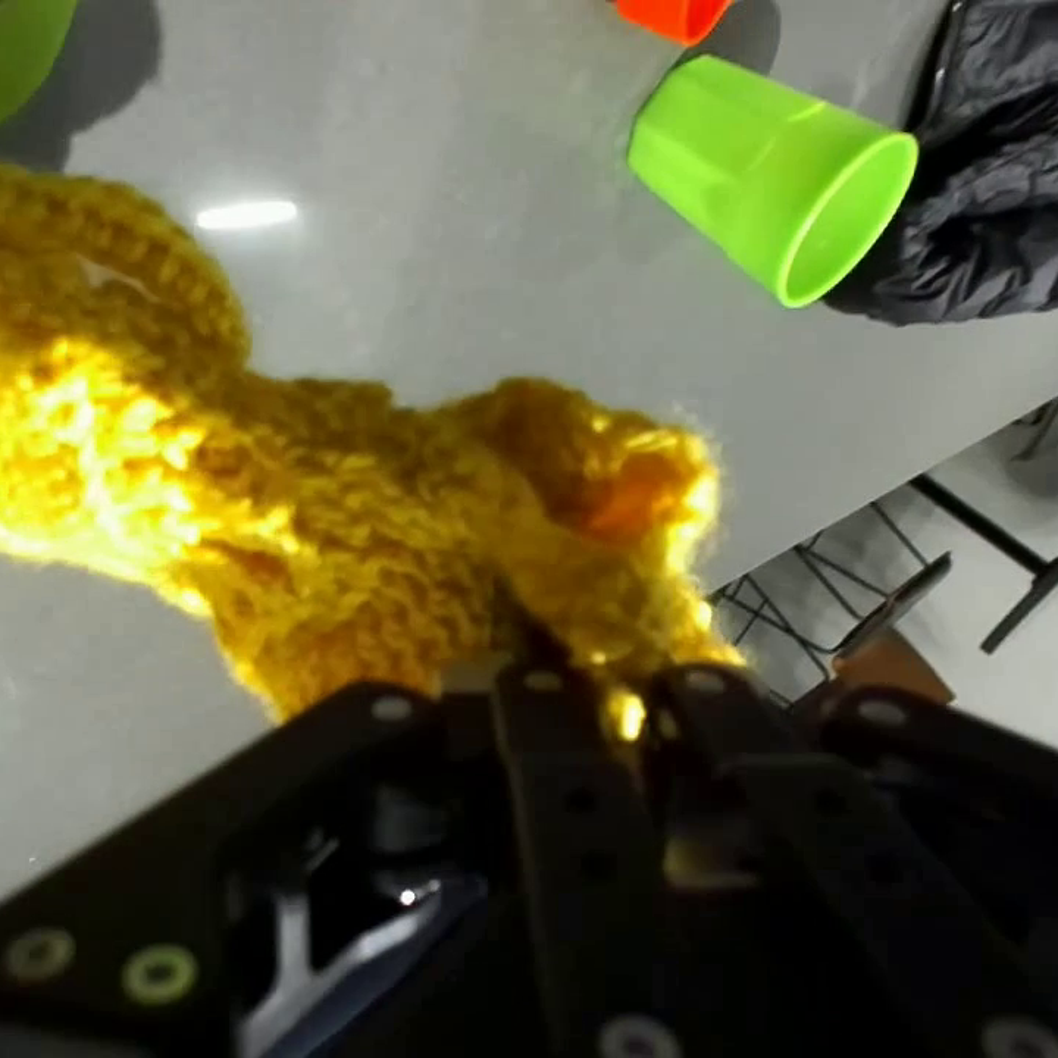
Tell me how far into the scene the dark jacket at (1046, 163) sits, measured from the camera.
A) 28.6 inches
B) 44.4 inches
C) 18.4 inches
A)
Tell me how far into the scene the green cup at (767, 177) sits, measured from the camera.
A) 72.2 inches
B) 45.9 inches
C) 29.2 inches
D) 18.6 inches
D)
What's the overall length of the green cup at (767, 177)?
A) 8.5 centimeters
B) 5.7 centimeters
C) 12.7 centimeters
C)
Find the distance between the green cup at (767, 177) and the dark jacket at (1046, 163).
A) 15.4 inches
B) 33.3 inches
A)
